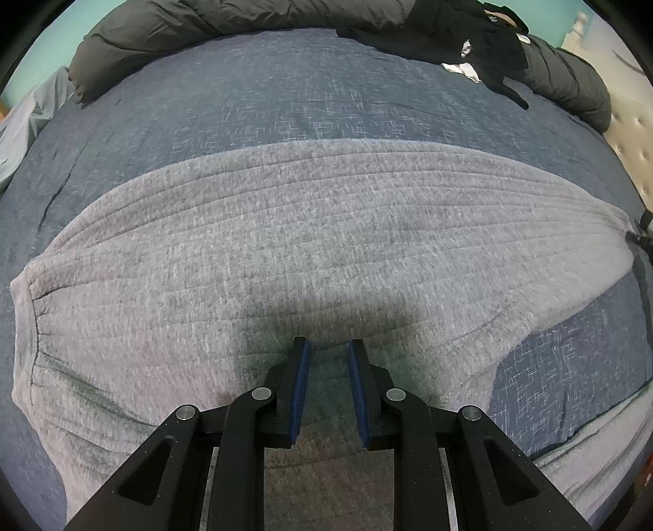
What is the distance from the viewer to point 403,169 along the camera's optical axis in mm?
178

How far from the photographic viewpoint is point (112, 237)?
0.475 feet

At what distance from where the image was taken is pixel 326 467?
0.331 ft

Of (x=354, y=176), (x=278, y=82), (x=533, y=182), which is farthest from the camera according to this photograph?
(x=278, y=82)

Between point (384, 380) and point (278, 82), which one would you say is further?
point (278, 82)

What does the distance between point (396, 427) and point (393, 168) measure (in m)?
0.170

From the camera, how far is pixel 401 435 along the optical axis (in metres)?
0.058

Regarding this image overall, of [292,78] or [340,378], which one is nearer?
[340,378]

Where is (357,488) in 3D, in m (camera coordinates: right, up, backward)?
(0.017, -0.120, -0.096)

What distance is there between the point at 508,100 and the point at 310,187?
1.691ft

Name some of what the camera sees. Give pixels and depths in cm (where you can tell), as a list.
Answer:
- gathered cuff [28, 294]
- tufted cream headboard [638, 142]
- bed [261, 94]: 23.4 cm
- dark puffy quilt [171, 23]

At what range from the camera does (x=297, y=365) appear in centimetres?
9.3

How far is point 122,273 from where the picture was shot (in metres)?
0.133

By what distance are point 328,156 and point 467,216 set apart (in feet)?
0.374

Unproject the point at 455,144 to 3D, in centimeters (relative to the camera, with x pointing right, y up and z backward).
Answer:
(13.5, 13.0, -22.0)

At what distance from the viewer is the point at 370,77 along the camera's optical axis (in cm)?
26.9

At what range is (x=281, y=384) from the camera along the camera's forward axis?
83 mm

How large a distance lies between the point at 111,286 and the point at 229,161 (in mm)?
125
